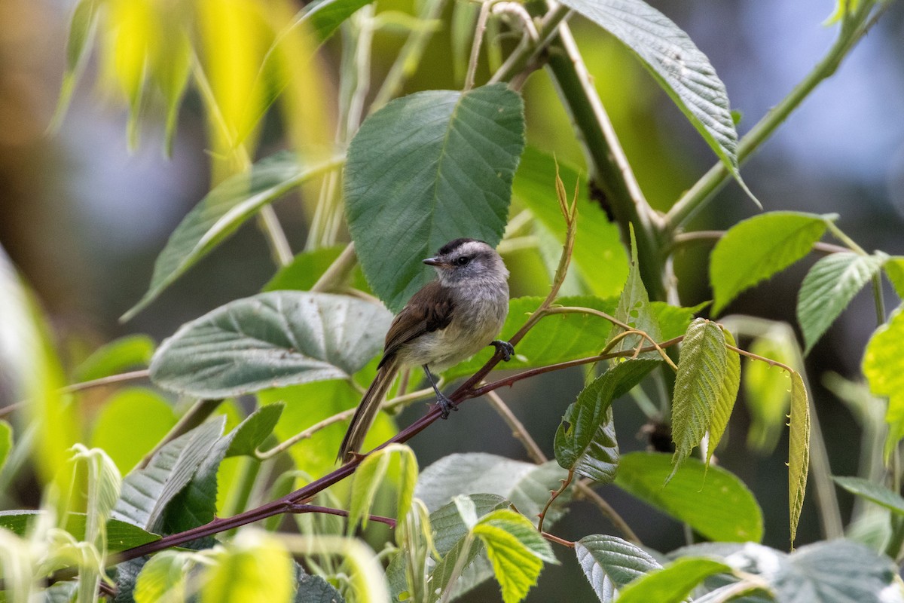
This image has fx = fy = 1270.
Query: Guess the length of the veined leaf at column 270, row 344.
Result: 10.6 cm.
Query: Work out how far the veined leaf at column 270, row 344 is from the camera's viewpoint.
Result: 55.8 cm.
